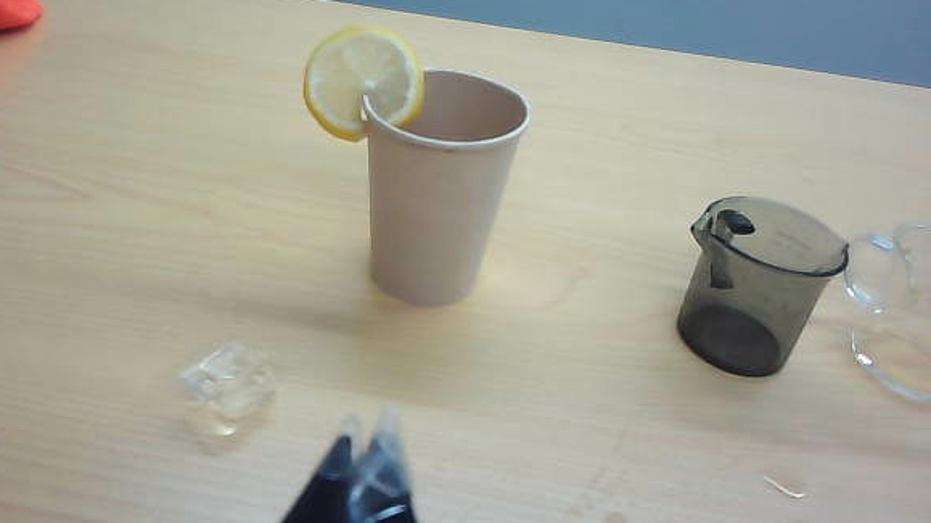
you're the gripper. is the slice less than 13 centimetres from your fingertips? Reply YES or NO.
NO.

